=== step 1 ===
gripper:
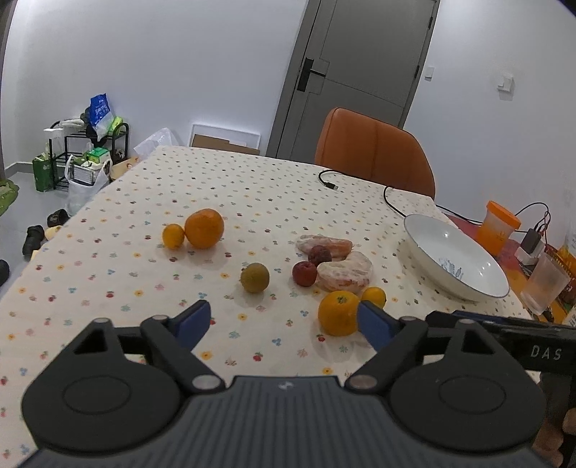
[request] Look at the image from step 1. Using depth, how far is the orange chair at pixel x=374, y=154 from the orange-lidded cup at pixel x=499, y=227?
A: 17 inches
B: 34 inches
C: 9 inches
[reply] A
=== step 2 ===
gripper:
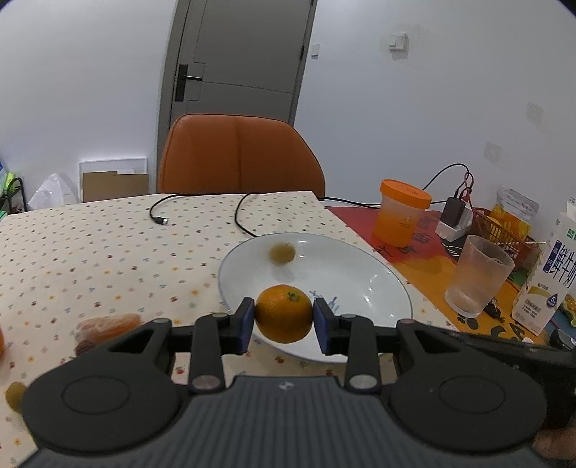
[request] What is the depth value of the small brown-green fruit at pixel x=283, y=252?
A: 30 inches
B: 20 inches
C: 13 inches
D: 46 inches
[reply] C
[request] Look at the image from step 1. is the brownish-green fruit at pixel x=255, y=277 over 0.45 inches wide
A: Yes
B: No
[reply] A
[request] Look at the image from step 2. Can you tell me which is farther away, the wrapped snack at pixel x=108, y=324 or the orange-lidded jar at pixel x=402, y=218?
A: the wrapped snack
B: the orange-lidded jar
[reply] B
